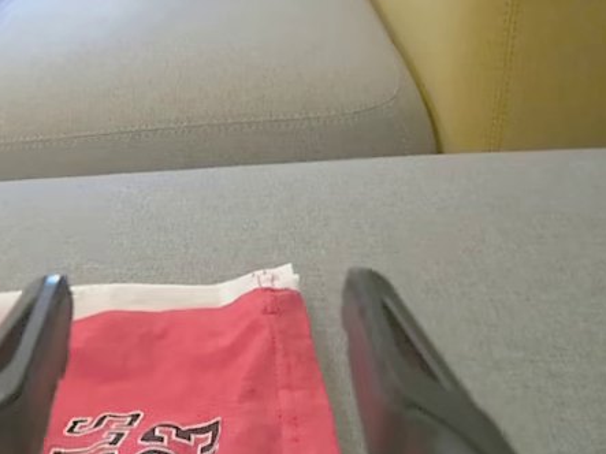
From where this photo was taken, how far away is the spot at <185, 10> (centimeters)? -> ~82.5 centimeters
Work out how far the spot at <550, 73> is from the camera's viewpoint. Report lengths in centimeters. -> ~55.5 centimeters
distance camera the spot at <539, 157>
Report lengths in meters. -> ~0.445 meters
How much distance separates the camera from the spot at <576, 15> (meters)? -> ~0.531 meters
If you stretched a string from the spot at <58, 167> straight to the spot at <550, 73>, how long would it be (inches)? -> ~16.8 inches
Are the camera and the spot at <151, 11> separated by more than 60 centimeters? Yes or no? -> yes
